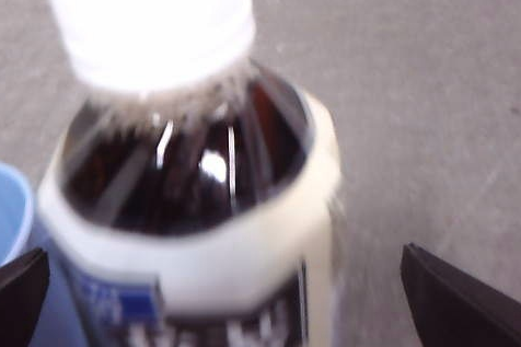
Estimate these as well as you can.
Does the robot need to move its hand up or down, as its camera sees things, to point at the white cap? Up.
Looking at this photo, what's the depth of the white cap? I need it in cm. About 8.9 cm.
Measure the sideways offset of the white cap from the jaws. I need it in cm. Left: 1.4 cm.
